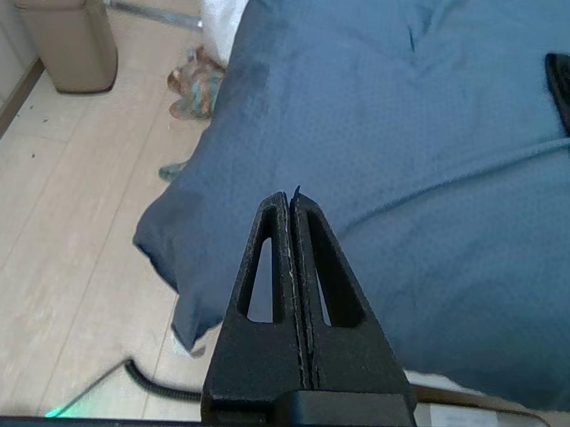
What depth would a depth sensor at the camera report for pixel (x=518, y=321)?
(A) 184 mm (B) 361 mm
B
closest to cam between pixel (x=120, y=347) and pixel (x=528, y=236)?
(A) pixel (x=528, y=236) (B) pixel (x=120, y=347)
A
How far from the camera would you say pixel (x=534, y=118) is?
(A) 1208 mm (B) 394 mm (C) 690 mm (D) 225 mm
B
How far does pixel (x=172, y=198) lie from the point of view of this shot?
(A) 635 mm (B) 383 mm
B
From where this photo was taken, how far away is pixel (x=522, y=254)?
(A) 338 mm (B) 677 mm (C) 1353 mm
A
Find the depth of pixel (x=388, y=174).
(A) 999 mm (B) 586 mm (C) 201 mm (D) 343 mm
D
